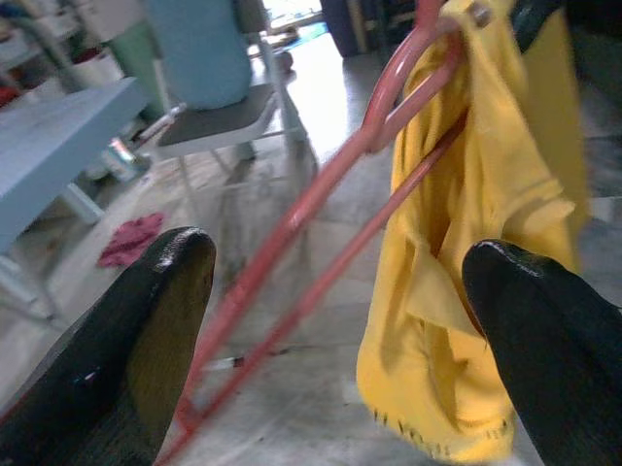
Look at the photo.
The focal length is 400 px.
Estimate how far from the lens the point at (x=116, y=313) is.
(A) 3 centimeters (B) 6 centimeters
(B) 6 centimeters
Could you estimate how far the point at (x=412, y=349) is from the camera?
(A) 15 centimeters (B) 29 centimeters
(B) 29 centimeters
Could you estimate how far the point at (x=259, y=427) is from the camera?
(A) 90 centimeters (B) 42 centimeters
(A) 90 centimeters
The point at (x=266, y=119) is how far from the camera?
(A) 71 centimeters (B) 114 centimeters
(B) 114 centimeters
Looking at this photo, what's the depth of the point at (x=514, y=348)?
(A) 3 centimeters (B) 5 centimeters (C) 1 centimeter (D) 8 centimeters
(D) 8 centimeters
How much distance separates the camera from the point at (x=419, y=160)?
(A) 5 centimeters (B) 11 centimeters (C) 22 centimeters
(C) 22 centimeters
